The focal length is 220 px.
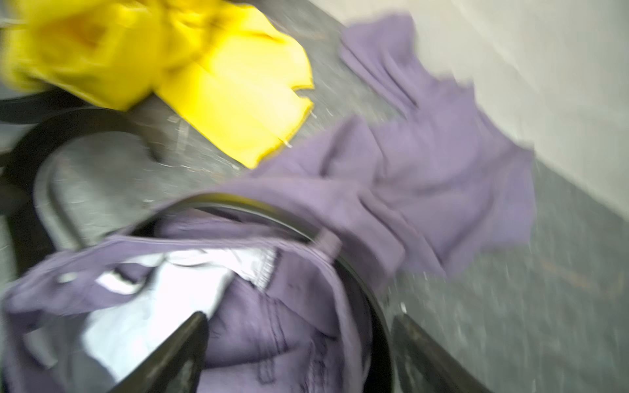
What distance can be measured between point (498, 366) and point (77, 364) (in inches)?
15.01

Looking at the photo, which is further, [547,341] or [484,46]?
[484,46]

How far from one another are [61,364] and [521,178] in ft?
1.705

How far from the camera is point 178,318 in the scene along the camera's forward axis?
0.184 meters

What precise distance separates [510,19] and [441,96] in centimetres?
12.1

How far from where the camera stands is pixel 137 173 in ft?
0.880

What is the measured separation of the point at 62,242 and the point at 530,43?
0.613m

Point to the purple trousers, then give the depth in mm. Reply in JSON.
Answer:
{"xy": [425, 177], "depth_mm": 303}

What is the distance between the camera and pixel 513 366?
22.0 cm

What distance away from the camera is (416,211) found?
0.850ft

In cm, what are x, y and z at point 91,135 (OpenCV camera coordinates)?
(-27.4, -7.5, 28.4)

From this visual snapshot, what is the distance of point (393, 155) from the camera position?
31.7cm

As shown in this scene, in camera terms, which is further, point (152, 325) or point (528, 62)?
point (528, 62)

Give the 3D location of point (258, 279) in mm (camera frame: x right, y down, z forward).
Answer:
(-40, 69, 197)

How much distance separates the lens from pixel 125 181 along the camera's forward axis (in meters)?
0.262

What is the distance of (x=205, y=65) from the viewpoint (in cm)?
34.7

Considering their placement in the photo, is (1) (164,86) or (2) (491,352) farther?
(1) (164,86)

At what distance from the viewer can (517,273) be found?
26.1 centimetres
